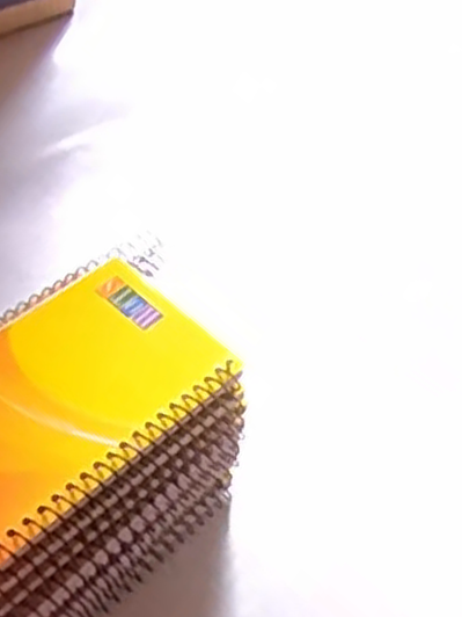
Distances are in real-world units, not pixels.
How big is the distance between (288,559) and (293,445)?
70mm

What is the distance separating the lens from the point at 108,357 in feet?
1.17

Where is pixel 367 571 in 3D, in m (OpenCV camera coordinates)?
(0.061, 0.118, 0.417)

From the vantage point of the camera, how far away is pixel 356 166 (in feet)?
2.15

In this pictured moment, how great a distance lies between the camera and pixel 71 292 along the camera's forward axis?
37.2 cm

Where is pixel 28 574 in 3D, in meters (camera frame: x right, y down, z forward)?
(-0.071, 0.092, 0.312)

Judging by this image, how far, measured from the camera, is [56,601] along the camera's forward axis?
33.2cm

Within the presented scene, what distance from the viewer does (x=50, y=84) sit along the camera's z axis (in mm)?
619

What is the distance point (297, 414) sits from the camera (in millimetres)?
488

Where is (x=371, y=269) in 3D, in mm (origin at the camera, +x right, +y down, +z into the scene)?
(97, -28, 619)

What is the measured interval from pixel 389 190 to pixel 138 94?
0.651 ft

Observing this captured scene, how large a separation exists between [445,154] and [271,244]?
15.2 centimetres

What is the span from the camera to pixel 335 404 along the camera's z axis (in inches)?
20.14

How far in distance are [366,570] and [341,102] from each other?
387mm

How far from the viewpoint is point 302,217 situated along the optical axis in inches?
24.77

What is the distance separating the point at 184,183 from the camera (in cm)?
60.9
